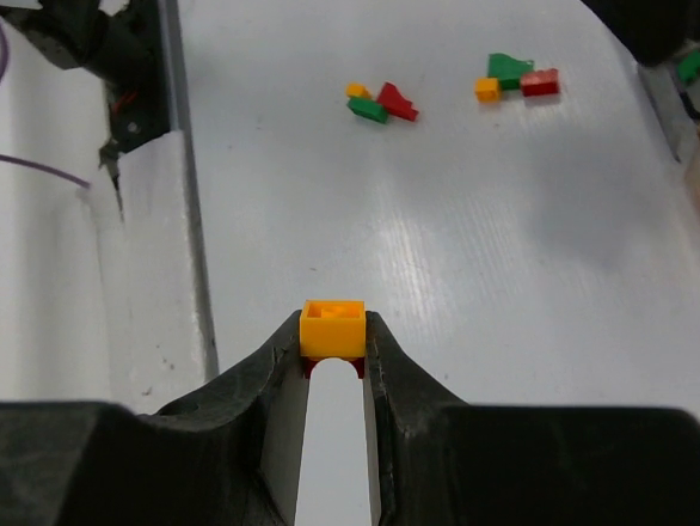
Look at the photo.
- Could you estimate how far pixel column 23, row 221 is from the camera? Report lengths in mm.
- 603 mm
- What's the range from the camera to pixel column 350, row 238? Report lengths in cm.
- 37.8 cm
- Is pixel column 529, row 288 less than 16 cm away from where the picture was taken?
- no
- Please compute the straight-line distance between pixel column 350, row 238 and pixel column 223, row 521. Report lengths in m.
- 0.320 m
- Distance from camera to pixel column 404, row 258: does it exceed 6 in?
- yes
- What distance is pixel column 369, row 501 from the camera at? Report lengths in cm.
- 32.8 cm
